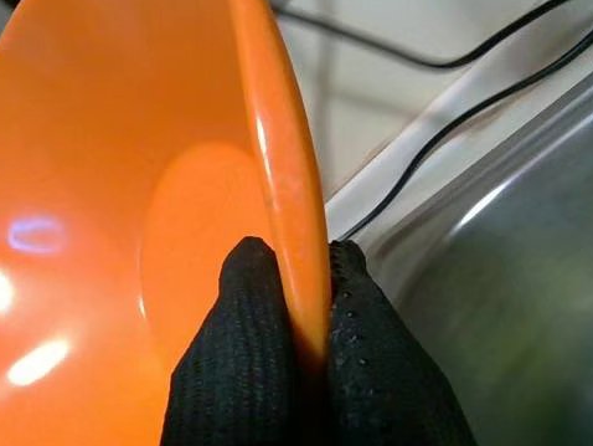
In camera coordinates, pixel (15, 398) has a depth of 8.2 in.
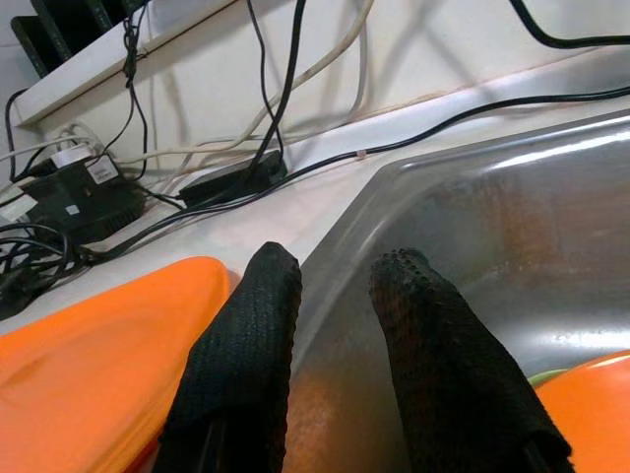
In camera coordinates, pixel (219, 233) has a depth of 15.1 in.
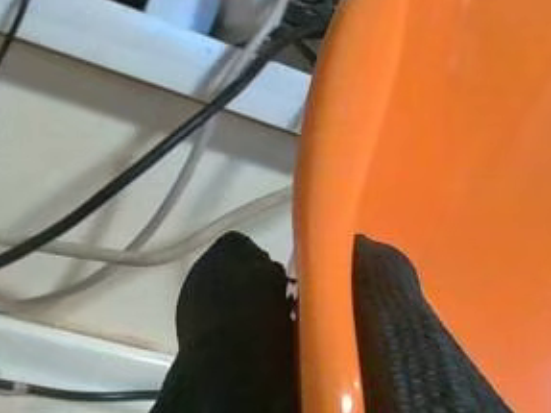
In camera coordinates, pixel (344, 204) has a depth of 3.1 in.
